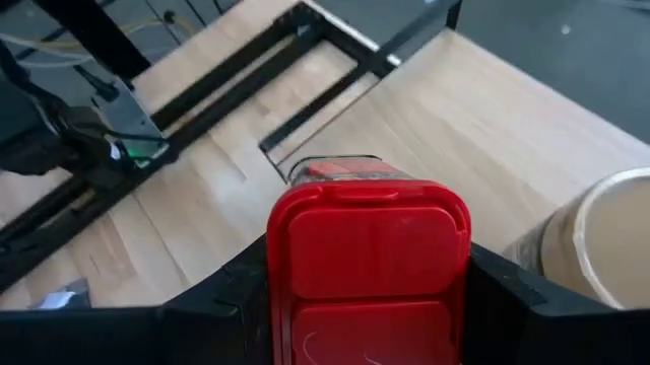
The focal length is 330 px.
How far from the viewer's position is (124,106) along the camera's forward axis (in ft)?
1.602

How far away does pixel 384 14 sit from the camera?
160.0 centimetres

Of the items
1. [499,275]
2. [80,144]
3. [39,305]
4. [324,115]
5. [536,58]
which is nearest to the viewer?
[499,275]

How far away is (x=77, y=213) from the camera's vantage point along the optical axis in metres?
0.436

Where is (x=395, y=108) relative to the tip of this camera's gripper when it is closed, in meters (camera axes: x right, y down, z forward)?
(0.040, -0.079, 0.154)

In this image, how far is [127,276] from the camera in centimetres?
40.4

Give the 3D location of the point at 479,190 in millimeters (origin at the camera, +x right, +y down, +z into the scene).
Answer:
(103, 4, 227)

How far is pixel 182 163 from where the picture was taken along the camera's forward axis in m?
0.459

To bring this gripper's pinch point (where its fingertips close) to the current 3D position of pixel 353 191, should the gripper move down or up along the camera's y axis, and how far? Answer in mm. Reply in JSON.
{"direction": "up", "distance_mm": 17}

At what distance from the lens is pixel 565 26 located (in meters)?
1.386

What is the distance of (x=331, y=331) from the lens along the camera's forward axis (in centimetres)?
7.6

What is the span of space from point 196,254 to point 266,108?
0.724 ft

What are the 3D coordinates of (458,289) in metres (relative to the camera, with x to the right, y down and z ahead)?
(0.031, 0.025, 0.079)

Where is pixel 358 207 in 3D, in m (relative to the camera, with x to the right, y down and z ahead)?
(0.006, 0.005, 0.074)

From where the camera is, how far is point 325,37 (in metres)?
0.501

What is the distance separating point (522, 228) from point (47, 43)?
2670mm

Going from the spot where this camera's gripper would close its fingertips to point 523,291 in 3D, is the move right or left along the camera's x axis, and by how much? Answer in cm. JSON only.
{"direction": "right", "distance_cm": 2.6}

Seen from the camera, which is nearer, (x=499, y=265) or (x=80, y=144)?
(x=499, y=265)

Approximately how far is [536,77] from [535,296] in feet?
5.077

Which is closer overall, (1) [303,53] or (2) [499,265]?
(2) [499,265]

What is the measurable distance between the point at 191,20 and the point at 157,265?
73.34 inches

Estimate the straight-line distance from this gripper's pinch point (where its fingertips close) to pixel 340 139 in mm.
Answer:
161

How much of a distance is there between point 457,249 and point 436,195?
0.014 m

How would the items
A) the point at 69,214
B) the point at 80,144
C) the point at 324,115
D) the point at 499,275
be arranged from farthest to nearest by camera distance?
the point at 69,214, the point at 80,144, the point at 324,115, the point at 499,275

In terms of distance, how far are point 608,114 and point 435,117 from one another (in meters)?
1.354

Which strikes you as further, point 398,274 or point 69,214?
point 69,214

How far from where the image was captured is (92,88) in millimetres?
520
